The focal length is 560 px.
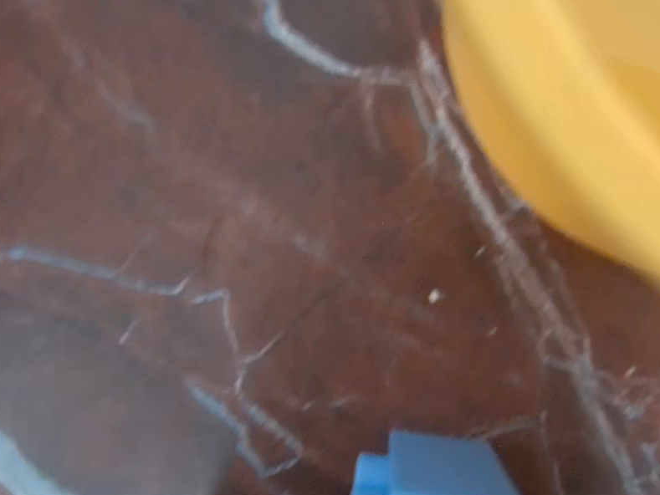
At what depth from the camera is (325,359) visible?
4.15 inches

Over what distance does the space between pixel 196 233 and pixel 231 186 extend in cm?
1.0

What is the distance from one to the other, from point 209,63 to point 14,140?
3.8cm

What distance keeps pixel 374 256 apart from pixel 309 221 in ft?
0.044

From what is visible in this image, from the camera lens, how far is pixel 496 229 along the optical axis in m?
0.103

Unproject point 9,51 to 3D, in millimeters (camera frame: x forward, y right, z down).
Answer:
(114, -56, -31)

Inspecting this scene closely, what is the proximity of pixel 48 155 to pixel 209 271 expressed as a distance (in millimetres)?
35

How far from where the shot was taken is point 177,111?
11.0cm

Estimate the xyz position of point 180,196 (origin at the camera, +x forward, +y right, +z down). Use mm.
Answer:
(110, -26, -8)

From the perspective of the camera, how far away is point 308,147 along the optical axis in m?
0.107

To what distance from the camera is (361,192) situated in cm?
10.6

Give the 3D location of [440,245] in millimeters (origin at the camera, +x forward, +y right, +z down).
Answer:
(104, 21, 0)

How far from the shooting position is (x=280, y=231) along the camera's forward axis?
107 millimetres

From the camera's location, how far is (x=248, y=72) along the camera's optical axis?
109mm

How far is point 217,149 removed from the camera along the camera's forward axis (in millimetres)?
109

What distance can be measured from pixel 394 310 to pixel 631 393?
0.157 ft

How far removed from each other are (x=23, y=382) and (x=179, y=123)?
5.4 centimetres

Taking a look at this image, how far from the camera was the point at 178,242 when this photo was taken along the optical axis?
0.109 metres
